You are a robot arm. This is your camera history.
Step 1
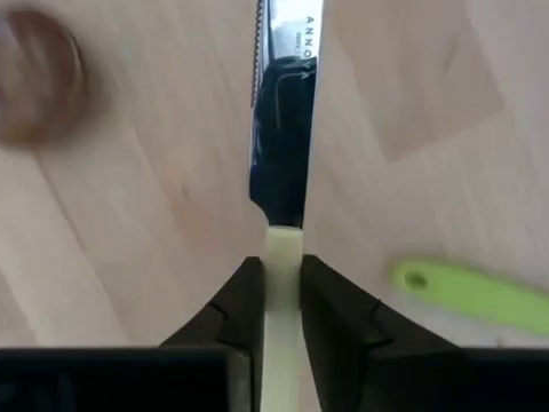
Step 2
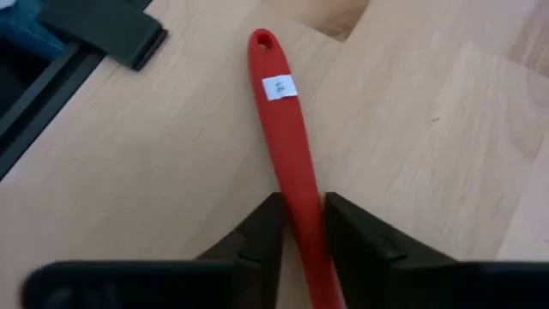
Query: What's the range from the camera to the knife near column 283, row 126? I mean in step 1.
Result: roughly 9.2 centimetres
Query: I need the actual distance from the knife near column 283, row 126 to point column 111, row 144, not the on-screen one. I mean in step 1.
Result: roughly 10.3 centimetres
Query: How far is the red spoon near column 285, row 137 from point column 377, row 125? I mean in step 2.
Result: roughly 4.3 centimetres
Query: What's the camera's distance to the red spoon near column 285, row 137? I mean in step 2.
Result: roughly 9.3 centimetres
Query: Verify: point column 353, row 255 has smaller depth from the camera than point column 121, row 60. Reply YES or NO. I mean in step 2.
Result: YES
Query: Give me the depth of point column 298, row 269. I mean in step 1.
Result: roughly 9.9 centimetres
